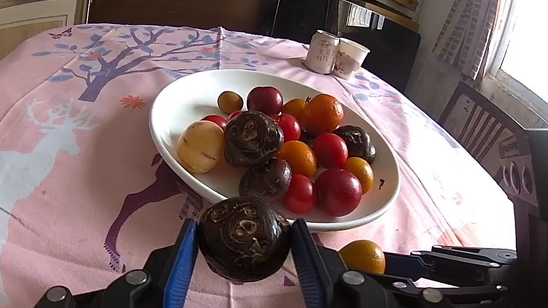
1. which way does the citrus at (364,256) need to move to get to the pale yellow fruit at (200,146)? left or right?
left
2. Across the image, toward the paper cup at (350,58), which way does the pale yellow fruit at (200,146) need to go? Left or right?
right
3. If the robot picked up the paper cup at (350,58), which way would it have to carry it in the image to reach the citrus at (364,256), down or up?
down
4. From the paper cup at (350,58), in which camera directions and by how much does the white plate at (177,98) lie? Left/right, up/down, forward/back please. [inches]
left: 12.2 inches, then down: 6.3 inches, then back: 10.7 inches
